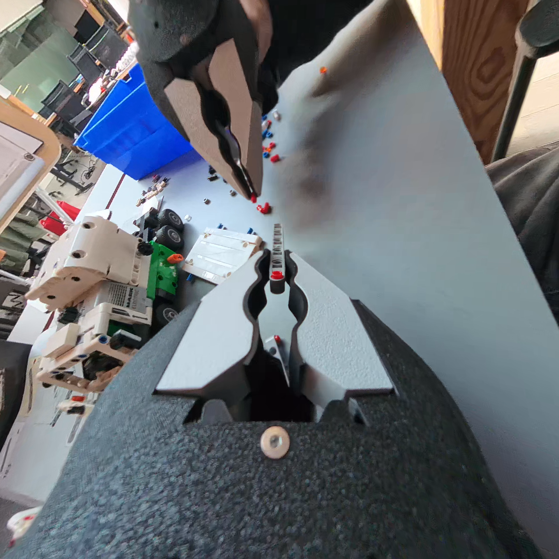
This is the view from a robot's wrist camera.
Can you tell if the spot at (x=466, y=300) is more than 5.6 centimetres away from the camera?
Answer: Yes.
The spot at (x=44, y=399) is how far from the camera? Answer in a sentence.
Answer: The depth is 28.3 centimetres.
Of the two, the spot at (x=398, y=35) and the spot at (x=29, y=70), which one is farther back? Answer in a sentence.
Answer: The spot at (x=29, y=70) is further.
Depth estimate for the spot at (x=341, y=335), please. Tell me briefly.
Answer: About 8.1 centimetres.
Could you estimate how far the spot at (x=77, y=255) is from the camera? Answer in a sentence.
Answer: That's 17.7 centimetres.
Give me the range from the camera to the spot at (x=85, y=20). Tell me briefly.
Answer: Roughly 467.3 centimetres.
